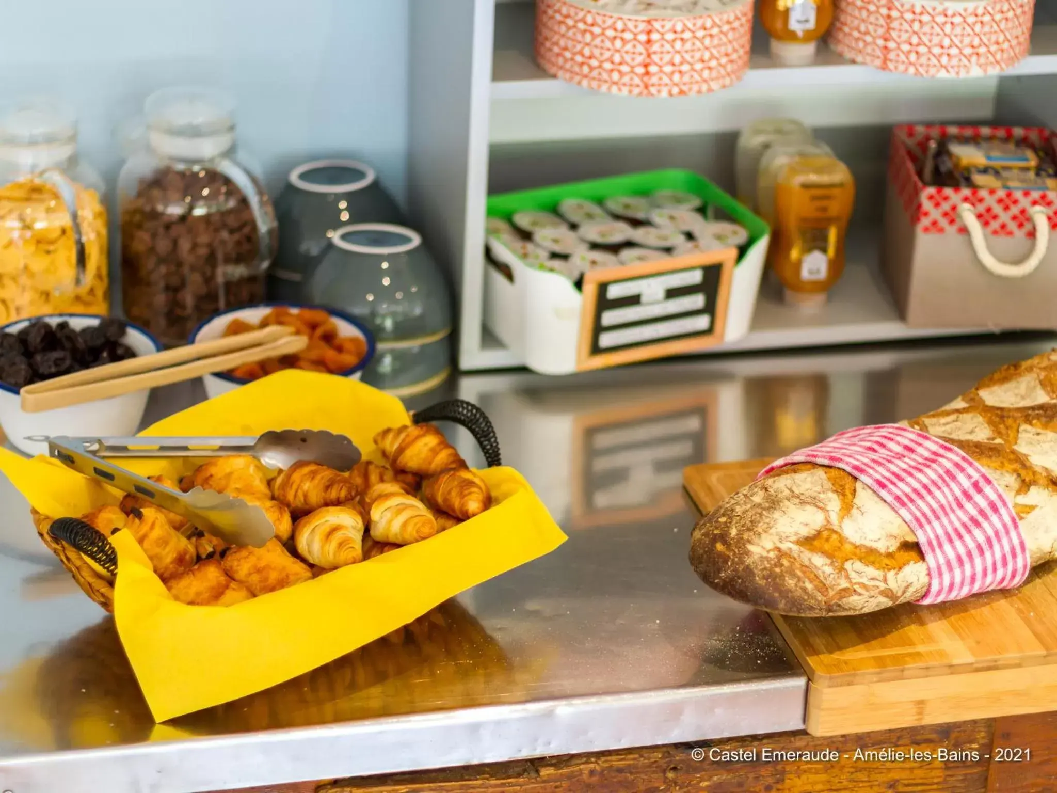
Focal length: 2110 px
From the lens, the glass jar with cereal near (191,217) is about 6 feet away.
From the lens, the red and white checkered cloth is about 5 feet away.
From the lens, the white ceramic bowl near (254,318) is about 6 feet away.
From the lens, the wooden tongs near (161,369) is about 6 feet away.
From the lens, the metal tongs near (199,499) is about 5 feet away.
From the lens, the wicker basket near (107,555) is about 5 feet away.
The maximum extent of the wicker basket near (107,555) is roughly 1 foot.
